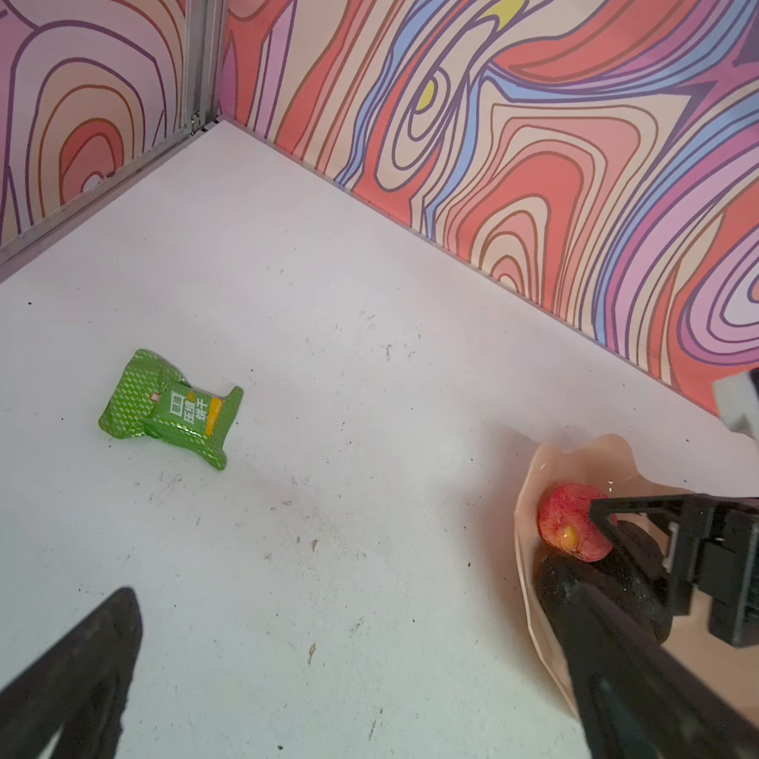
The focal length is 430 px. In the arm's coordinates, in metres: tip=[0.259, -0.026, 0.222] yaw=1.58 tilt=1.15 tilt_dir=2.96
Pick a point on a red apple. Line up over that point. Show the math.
Red apple: at (567, 529)
Going straight down, the gripper lands at: (207, 680)
Offset right in the image ≈ 0.266 m
Offset up in the image ≈ 0.096 m
Image right, in the arm's axes = (cos(yaw), sin(yaw)) = (cos(1.58), sin(1.58)) = (-0.009, 1.000)
Image up, in the arm's axes = (-sin(yaw), cos(yaw)) = (-1.000, -0.009)
Move = offset right × image right + offset up × image up = 0.266 × (-0.009, 1.000) + 0.096 × (-1.000, -0.009) = (-0.098, 0.265) m
Goal = tip + move = (0.259, -0.026) + (-0.098, 0.265) = (0.161, 0.239) m
Length of the move = √((-0.098)² + 0.265²) = 0.283 m
Already lined up (within 0.02 m)? 0.283 ≥ 0.02, so no
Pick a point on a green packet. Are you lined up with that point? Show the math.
Green packet: at (171, 409)
Going straight down, the gripper lands at: (207, 680)
Offset right in the image ≈ -0.056 m
Offset up in the image ≈ 0.153 m
Image right, in the arm's axes = (cos(yaw), sin(yaw)) = (cos(1.58), sin(1.58)) = (-0.009, 1.000)
Image up, in the arm's axes = (-sin(yaw), cos(yaw)) = (-1.000, -0.009)
Move = offset right × image right + offset up × image up = -0.056 × (-0.009, 1.000) + 0.153 × (-1.000, -0.009) = (-0.152, -0.057) m
Goal = tip + move = (0.259, -0.026) + (-0.152, -0.057) = (0.107, -0.083) m
Length of the move = √((-0.152)² + (-0.057)²) = 0.162 m
Lined up (within 0.02 m)? 0.162 ≥ 0.02, so no
